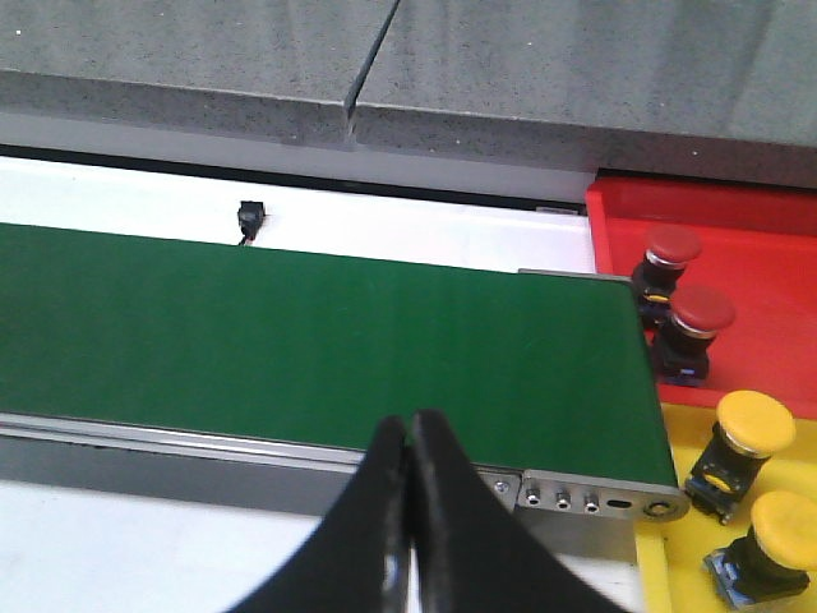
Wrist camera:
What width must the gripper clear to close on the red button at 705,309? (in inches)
Somewhere near 1.4 in.
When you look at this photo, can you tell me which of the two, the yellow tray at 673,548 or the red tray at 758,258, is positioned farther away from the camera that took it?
It's the red tray.
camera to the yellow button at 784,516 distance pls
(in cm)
Maybe 28.8 cm.
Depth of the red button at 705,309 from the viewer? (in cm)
Close to 38.1 cm.
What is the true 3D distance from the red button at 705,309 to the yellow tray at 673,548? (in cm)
I'd say 13.9 cm.
